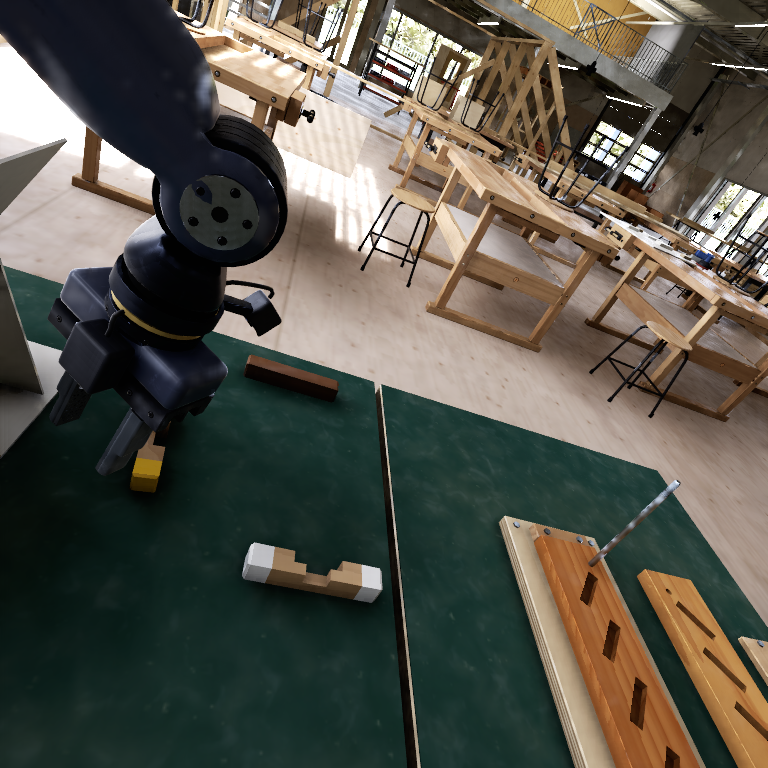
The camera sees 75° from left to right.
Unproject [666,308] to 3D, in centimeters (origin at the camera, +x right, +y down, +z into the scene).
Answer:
(243.5, -65.1, 431.3)

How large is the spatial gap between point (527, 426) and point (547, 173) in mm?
4767

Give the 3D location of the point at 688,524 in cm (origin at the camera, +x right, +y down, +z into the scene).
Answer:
(57.7, 26.6, 94.8)

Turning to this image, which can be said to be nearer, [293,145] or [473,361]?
[473,361]

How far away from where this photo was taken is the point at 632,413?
342.8 cm

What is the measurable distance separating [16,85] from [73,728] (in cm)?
460.6

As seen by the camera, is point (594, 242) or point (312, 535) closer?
point (312, 535)

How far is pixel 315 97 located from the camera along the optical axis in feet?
16.27

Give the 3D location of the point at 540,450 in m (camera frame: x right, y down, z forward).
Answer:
(0.294, 0.125, 0.939)

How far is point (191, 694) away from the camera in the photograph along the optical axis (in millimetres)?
405

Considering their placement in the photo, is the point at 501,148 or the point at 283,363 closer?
the point at 283,363

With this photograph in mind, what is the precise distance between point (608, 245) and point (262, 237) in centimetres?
330.3

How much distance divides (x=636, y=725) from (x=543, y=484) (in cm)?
38.1

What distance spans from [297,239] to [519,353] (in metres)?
1.71

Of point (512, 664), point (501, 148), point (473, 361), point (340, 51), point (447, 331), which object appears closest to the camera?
point (512, 664)

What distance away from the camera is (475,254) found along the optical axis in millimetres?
3150

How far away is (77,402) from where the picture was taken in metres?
0.38

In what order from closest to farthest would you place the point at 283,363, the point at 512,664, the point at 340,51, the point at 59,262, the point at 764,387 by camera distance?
the point at 512,664 < the point at 283,363 < the point at 59,262 < the point at 764,387 < the point at 340,51

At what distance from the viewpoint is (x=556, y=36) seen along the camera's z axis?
1424.6 cm

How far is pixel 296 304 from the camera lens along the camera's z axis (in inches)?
105.63

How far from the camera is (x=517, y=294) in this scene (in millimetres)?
4558

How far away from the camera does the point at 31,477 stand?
49.3 centimetres

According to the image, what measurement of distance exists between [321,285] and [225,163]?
2.80 metres
